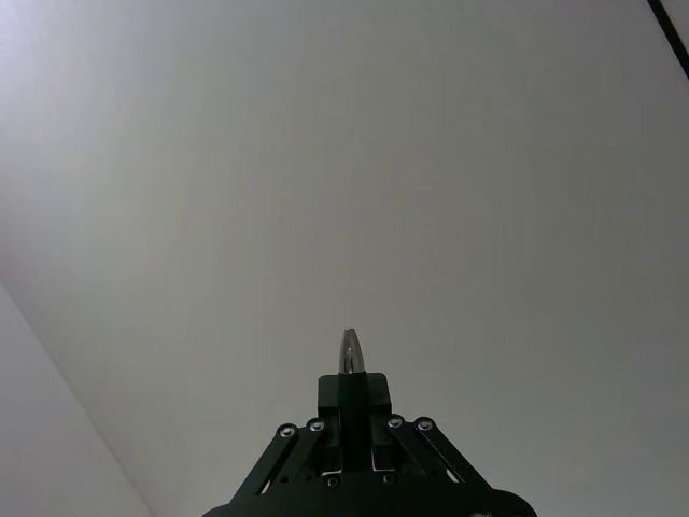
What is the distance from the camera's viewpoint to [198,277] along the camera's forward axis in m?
0.462

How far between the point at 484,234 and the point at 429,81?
0.108 m

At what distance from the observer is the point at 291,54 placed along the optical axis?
30.7cm

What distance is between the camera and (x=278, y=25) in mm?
303

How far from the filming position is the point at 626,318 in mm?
267

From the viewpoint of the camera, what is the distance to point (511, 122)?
0.833ft

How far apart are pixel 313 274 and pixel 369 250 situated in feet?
0.216

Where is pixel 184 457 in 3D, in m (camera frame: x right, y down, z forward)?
(-0.243, 0.307, 0.651)

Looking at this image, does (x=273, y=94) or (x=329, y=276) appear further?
(x=329, y=276)

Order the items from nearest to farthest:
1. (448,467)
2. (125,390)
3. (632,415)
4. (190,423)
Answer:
(448,467), (632,415), (190,423), (125,390)

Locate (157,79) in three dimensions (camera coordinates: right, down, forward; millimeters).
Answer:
(-166, -162, 380)

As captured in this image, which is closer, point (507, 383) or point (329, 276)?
point (507, 383)

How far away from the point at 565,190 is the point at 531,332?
10.6 cm

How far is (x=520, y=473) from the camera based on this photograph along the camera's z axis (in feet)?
1.178

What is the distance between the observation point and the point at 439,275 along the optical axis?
32.1 cm

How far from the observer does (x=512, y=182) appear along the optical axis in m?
0.268

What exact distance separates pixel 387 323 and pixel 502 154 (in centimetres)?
16.9

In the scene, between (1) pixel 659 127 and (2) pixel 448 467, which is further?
(1) pixel 659 127

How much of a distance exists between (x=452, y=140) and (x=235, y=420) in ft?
1.443

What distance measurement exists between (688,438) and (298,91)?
1.180 feet

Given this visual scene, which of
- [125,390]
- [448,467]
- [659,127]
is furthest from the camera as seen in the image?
[125,390]

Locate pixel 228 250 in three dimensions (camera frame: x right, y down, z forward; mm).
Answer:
(-113, -9, 425)

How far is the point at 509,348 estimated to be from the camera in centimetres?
31.6
